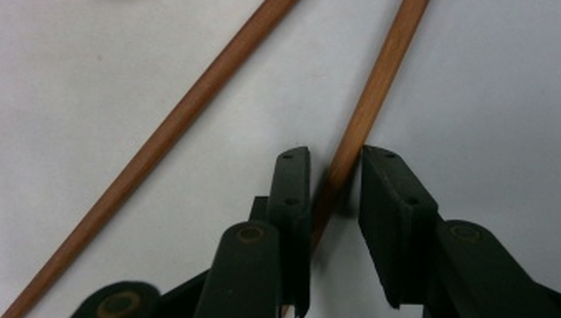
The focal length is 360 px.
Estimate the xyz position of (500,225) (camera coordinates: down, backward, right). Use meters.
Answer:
(0.020, -0.104, 0.066)

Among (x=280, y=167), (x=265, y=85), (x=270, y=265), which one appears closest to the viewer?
(x=270, y=265)

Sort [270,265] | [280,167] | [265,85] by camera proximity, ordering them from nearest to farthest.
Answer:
[270,265]
[280,167]
[265,85]

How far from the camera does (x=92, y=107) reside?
0.380ft

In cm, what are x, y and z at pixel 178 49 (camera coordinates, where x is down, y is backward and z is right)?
(-3.3, -11.0, -3.0)

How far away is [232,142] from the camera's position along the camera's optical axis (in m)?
0.111

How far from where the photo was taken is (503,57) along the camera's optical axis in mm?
98

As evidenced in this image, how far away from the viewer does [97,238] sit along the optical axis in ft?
0.398

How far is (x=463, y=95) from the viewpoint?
3.97 inches

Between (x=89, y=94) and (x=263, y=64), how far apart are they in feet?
0.183

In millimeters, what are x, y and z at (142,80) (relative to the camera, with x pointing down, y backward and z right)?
(-24, -113, -42)

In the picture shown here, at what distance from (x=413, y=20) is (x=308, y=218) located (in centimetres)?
6.6

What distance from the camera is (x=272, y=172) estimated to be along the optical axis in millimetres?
111

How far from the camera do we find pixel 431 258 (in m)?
0.069

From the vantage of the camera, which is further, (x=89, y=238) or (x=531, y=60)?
(x=89, y=238)

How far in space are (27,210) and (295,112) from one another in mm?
94

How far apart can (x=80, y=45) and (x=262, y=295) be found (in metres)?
0.100

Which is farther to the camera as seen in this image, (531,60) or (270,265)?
(531,60)

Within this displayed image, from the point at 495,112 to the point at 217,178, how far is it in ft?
0.280

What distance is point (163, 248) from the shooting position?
119 mm

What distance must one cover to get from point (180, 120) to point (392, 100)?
0.210 feet

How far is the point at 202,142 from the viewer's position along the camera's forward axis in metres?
0.113
